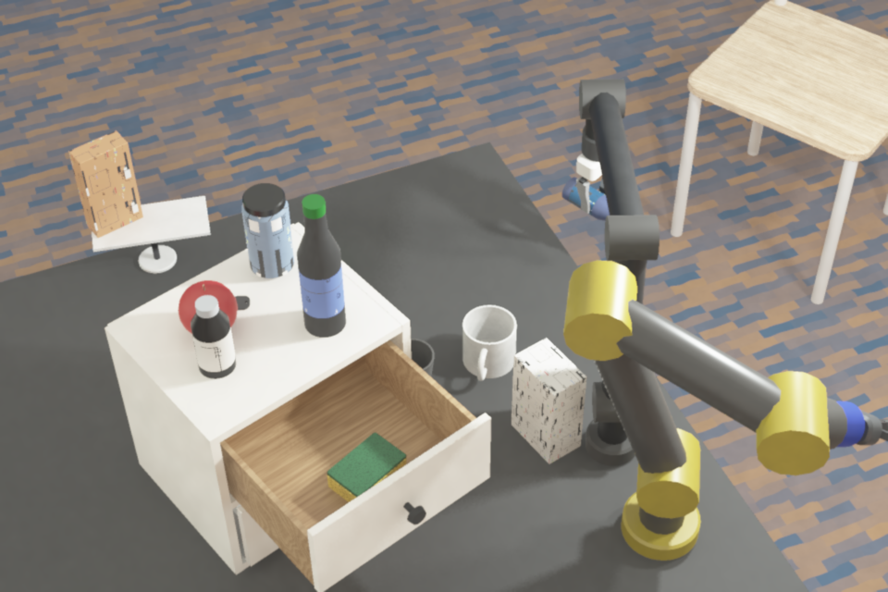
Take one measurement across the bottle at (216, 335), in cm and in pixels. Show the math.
Real span ≈ 4.9 cm
Endpoints: (194, 340), (230, 333)
Span in pixels = √((230 − 194)² + (340 − 333)²) = 37 px
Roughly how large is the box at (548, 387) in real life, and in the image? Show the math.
Real span ≈ 19.0 cm
Endpoints: (546, 460), (550, 342)
Span in pixels = √((550 − 546)² + (460 − 342)²) = 118 px
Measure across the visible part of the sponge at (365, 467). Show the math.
Real span ≈ 10.5 cm
Endpoints: (336, 491), (393, 445)
Span in pixels = √((393 − 336)² + (491 − 445)²) = 73 px
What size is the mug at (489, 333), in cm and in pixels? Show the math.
Real span ≈ 12.0 cm
Endpoints: (489, 305), (489, 377)
Span in pixels = 377 − 305 = 72 px
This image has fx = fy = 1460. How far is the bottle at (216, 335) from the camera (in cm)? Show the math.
Distance = focal length × real span / span in pixels = 1460 × 4.9 / 37 = 193.4 cm
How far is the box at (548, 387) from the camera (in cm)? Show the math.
Distance = focal length × real span / span in pixels = 1460 × 19.0 / 118 = 235.1 cm
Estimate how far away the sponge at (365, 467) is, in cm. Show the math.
Distance = focal length × real span / span in pixels = 1460 × 10.5 / 73 = 210.0 cm
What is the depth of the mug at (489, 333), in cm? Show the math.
Distance = focal length × real span / span in pixels = 1460 × 12.0 / 72 = 243.3 cm
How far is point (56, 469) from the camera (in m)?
2.303
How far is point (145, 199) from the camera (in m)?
3.674
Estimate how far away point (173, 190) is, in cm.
369.7
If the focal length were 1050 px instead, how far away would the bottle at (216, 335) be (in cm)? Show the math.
Distance = focal length × real span / span in pixels = 1050 × 4.9 / 37 = 139.1 cm
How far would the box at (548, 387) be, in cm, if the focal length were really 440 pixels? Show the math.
Distance = focal length × real span / span in pixels = 440 × 19.0 / 118 = 70.8 cm
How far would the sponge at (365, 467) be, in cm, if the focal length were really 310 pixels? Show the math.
Distance = focal length × real span / span in pixels = 310 × 10.5 / 73 = 44.6 cm
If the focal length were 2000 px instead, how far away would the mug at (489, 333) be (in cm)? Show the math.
Distance = focal length × real span / span in pixels = 2000 × 12.0 / 72 = 333.3 cm
